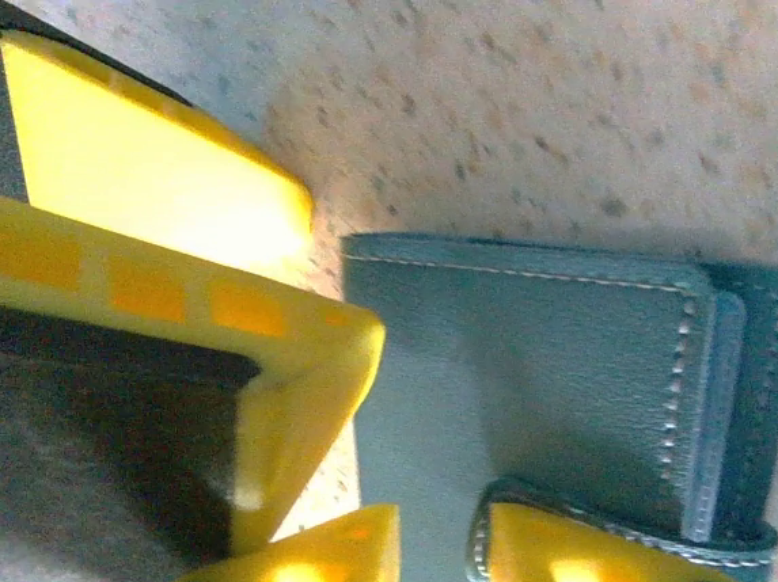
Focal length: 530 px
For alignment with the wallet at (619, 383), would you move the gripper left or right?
For the wallet at (619, 383), it's right.
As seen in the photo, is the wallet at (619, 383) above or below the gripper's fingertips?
In the photo, the wallet at (619, 383) is above the gripper's fingertips.
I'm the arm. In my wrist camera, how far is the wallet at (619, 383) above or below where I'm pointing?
Shift 3.0 centimeters up to line up.
